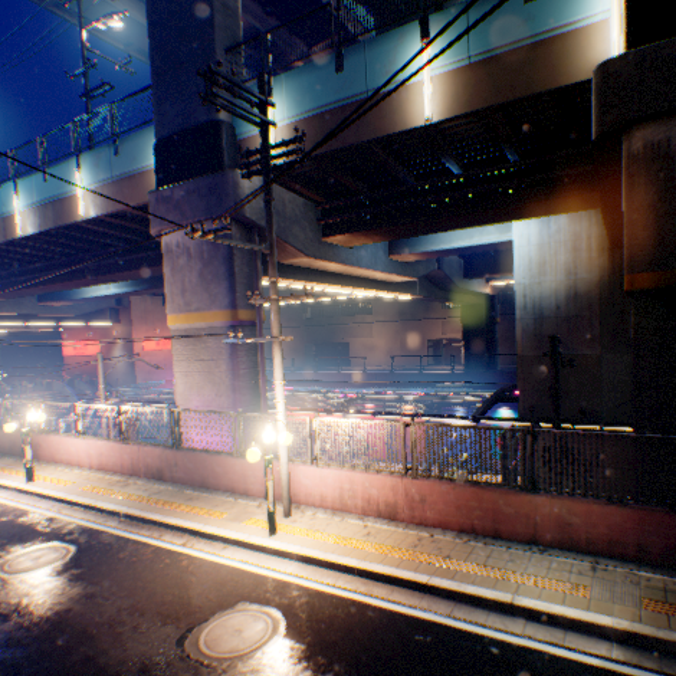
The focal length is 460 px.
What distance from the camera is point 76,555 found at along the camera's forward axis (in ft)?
32.9

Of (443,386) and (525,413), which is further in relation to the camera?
(443,386)

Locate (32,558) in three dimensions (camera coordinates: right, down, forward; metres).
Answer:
(-6.32, 4.66, 10.06)

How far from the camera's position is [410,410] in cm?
3464

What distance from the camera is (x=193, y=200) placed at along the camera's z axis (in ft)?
50.0

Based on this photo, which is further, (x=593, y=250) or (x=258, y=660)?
(x=593, y=250)

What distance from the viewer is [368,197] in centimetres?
1620

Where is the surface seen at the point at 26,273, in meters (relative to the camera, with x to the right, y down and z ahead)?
(-18.52, -3.72, 29.94)

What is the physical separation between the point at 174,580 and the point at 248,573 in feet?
4.33

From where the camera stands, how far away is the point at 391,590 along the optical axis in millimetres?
7521

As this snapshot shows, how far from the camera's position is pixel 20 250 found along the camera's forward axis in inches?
1010

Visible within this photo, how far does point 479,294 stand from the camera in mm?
36366

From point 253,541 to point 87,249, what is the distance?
22.2 m

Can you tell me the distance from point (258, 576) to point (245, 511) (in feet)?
9.48

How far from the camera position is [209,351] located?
50.2 ft

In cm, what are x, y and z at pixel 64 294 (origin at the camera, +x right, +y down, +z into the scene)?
(-2093, -323, 3812)

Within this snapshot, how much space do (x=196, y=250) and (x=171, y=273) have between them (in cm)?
139

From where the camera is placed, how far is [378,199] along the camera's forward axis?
53.7ft

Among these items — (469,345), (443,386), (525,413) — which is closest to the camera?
(525,413)

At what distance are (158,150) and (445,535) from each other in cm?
1480

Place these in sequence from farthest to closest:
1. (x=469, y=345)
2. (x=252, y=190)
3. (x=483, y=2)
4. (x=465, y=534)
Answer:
(x=469, y=345) → (x=252, y=190) → (x=483, y=2) → (x=465, y=534)

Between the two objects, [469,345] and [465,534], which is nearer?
[465,534]

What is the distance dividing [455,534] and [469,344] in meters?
33.9
